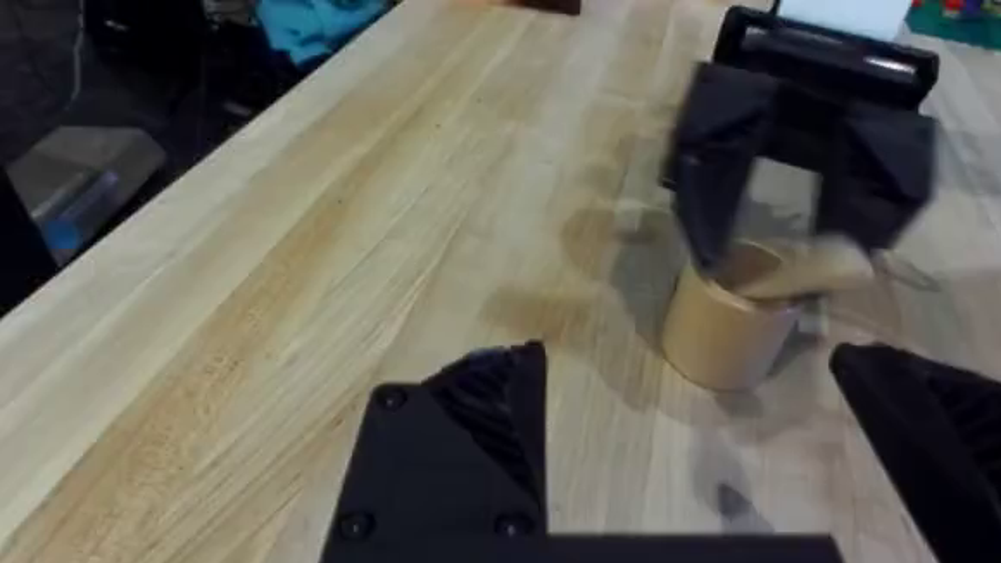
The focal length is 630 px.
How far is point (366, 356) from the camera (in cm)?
31.1
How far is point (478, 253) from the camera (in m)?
0.377
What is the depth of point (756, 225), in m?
0.431
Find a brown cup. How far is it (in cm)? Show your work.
Pixel: (727, 330)
Opposite edges: (697, 381), (764, 247)
Size in the image = sqrt((764 - 697)^2 + (381 - 247)^2) = 150 px
True size: about 7.5 cm
Depth = focal length * true size / size in the image = 630 * 7.5 / 150 = 31.5 cm
